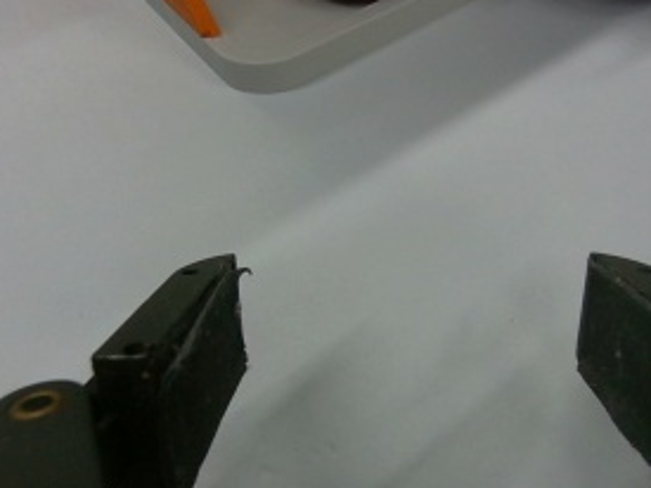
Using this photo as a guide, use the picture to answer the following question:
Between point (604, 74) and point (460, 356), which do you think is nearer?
point (460, 356)

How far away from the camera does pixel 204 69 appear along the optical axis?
0.651 feet

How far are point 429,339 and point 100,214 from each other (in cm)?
10.5

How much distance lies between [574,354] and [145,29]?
0.204m

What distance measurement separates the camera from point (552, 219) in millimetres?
139

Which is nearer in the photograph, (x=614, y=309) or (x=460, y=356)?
(x=614, y=309)

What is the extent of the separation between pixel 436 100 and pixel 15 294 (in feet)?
0.459

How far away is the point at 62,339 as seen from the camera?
13.7cm

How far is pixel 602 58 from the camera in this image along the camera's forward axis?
176 mm

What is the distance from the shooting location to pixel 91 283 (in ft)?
0.480

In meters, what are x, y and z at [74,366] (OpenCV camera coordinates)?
(-0.061, 0.030, 0.132)

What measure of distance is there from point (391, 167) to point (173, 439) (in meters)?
0.110

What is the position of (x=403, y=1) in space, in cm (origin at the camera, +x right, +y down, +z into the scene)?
(2.9, -9.0, 19.0)

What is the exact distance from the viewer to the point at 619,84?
168mm

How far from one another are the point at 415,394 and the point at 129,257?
0.088 meters

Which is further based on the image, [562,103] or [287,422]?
[562,103]

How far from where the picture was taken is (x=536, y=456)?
0.342 ft

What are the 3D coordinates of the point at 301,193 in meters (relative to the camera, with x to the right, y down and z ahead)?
(-0.007, -0.015, 0.156)

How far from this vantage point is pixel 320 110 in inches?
6.98

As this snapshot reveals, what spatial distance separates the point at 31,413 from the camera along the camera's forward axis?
6.5cm

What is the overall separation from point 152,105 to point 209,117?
0.024m

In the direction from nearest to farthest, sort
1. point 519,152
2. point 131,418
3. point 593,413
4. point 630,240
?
point 131,418 < point 593,413 < point 630,240 < point 519,152

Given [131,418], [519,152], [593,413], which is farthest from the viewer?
[519,152]
